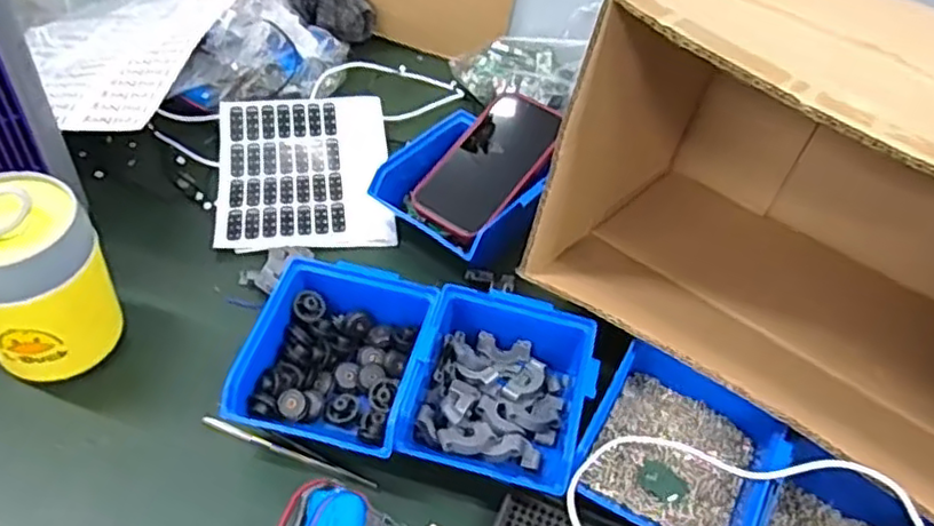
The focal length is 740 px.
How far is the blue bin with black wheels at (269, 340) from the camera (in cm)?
53.3
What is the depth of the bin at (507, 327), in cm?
52.2
